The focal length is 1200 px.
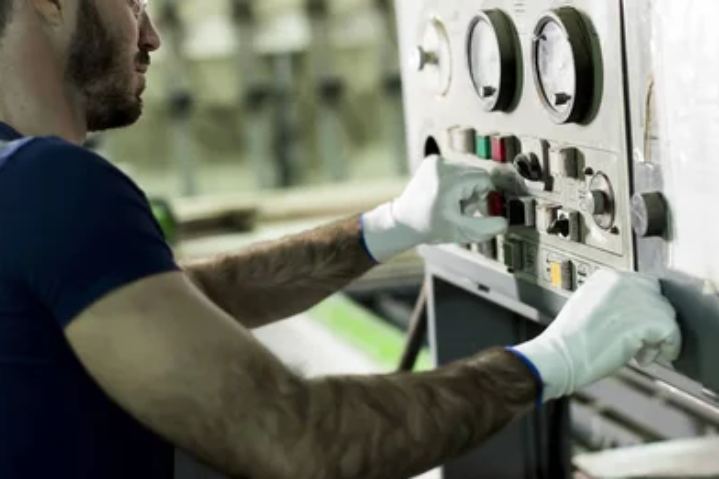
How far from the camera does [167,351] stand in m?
1.02

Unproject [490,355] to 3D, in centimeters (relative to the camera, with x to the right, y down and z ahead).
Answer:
(13, 11, 115)

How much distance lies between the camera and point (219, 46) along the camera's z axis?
470 cm

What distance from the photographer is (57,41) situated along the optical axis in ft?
4.15

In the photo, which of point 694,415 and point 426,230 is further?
point 694,415

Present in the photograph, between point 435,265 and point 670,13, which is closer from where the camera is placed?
point 670,13

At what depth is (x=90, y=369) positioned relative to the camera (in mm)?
1051

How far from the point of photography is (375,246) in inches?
62.7

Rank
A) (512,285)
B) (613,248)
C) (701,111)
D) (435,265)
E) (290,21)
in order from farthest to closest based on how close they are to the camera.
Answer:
(290,21)
(435,265)
(512,285)
(613,248)
(701,111)

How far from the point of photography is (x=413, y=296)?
11.0ft

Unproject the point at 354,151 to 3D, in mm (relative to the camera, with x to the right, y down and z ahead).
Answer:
(-20, -381, 5161)

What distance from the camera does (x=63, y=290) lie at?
1033mm

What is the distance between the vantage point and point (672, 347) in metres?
1.04

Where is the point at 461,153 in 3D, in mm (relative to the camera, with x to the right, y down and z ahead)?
(120, -101, 1403)

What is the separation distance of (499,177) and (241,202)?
2.83 meters

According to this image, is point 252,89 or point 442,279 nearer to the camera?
point 442,279

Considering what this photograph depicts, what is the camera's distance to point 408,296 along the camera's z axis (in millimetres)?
3331

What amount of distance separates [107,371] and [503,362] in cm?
37

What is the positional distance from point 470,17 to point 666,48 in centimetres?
38

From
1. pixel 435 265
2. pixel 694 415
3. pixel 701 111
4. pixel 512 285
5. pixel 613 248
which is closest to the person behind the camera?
pixel 701 111

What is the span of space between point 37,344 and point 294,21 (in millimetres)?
3825

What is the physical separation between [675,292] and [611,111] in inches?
6.7

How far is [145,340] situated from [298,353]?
4.67 ft
